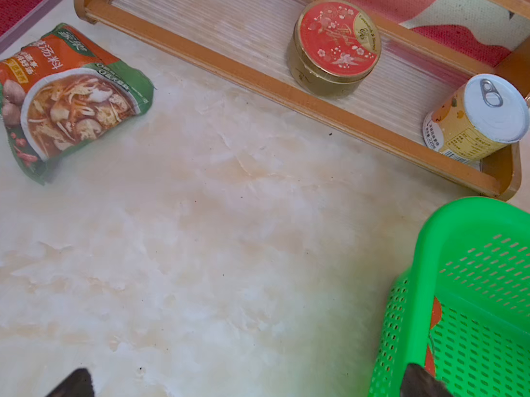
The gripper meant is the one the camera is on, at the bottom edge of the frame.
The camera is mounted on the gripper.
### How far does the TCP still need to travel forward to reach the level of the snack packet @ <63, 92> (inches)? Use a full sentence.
The forward offset of the snack packet @ <63, 92> from the gripper's fingertips along the tool axis is 9.5 in.

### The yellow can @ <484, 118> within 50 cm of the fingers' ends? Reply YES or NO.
YES

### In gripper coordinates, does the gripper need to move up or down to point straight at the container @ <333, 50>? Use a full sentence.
For pointing at the container @ <333, 50>, the required vertical shift in the end effector's frame is up.

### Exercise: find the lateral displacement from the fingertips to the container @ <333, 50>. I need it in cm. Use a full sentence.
The sideways correction needed to align the end effector with the container @ <333, 50> is 9.8 cm to the right.

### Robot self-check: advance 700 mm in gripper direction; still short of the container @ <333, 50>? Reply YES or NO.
NO

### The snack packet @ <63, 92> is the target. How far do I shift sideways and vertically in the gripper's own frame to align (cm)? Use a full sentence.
The alignment correction needed for the snack packet @ <63, 92> in the gripper frame is 16.2 cm to the left and 3.6 cm up.

